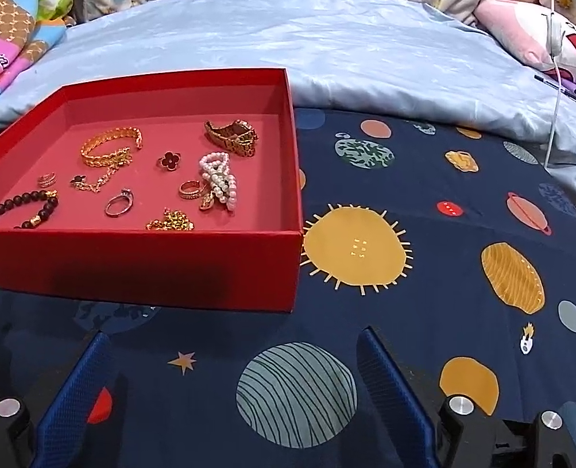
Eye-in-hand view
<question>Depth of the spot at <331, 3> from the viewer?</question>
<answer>Roughly 825 mm.</answer>
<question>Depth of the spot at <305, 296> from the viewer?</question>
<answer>Roughly 175 mm.</answer>
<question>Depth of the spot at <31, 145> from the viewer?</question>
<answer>Roughly 260 mm.</answer>
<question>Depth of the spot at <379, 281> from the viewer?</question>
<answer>Roughly 185 mm.</answer>
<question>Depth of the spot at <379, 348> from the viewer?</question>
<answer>Roughly 102 mm.</answer>
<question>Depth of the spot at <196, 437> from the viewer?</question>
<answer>Roughly 119 mm.</answer>
